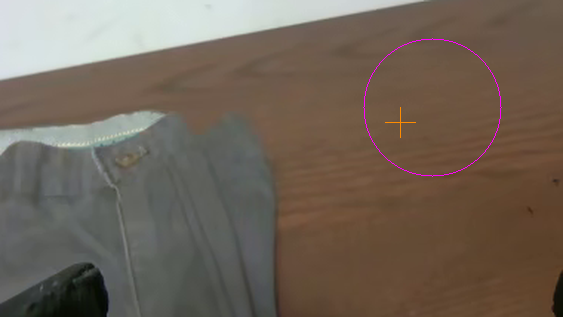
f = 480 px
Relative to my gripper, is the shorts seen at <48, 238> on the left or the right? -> left
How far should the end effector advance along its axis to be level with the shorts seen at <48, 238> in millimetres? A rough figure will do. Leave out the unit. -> 151
